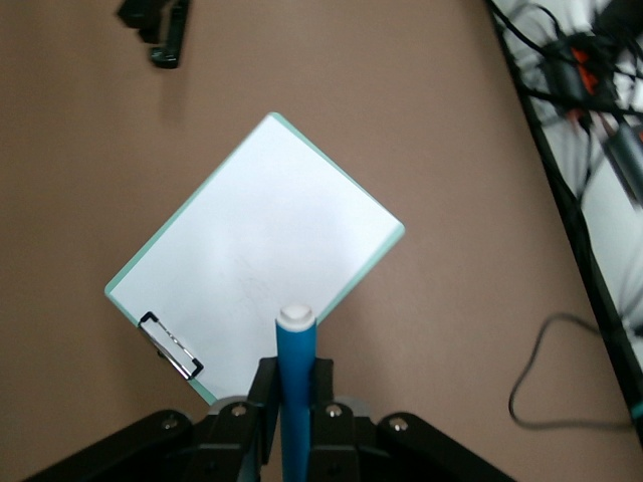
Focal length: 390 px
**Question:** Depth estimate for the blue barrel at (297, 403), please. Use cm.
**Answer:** 15.6

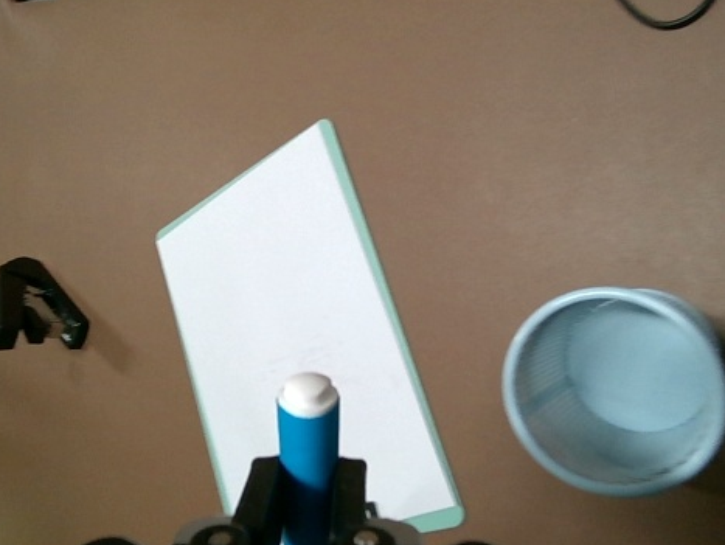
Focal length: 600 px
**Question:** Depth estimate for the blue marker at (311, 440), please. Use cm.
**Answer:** 14.4

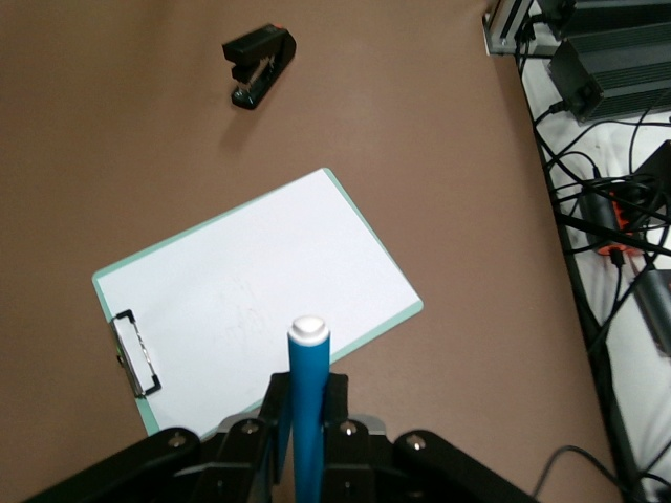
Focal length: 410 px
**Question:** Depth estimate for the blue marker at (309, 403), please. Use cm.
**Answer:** 16.2

